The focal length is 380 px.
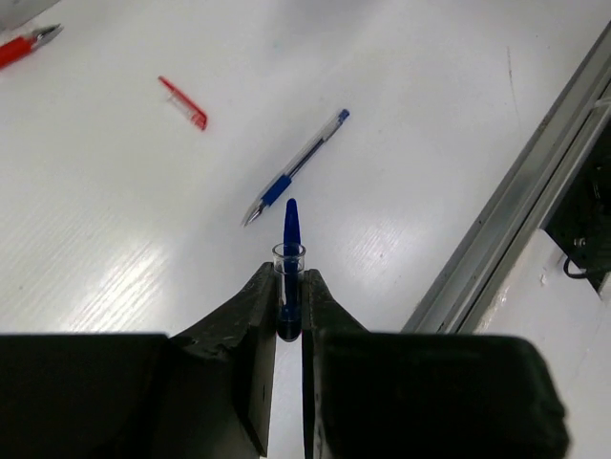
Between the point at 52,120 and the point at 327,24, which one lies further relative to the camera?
the point at 327,24

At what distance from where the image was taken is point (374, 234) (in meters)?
0.344

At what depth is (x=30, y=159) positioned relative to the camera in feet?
0.857

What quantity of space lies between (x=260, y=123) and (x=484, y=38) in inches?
10.60

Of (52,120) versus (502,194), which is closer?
(52,120)

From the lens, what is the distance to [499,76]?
0.400 metres

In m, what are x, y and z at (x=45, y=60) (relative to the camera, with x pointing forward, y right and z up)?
(0.267, -0.187, 0.124)

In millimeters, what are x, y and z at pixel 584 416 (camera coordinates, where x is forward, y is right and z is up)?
(419, 315, -207)

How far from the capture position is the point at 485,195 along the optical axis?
15.28 inches

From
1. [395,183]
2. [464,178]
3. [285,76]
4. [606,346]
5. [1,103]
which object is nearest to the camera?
[1,103]

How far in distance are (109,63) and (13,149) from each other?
0.091 meters

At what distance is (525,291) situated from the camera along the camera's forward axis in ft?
1.285

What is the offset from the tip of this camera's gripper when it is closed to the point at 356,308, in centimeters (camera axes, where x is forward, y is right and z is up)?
(18.6, 5.2, -5.1)

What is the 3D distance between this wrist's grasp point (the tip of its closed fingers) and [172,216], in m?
0.172

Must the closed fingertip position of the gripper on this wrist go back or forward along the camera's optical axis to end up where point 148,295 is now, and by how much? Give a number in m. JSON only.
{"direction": "forward", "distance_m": 0.132}

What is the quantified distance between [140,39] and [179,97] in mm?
52

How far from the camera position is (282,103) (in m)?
0.322

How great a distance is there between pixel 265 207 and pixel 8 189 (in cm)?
18.1

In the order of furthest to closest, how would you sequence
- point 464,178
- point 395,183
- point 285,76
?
point 464,178, point 395,183, point 285,76

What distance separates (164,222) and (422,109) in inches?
10.33

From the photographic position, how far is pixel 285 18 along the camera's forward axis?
326mm

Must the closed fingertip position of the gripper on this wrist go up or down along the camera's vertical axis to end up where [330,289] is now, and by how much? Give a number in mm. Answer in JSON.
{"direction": "down", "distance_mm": 32}

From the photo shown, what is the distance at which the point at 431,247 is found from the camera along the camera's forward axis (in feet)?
1.192

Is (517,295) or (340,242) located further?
(517,295)

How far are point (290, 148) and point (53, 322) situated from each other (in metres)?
0.221

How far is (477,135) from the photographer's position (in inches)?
15.26

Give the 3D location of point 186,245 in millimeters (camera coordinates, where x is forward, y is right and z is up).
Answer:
(292, -93, -10)
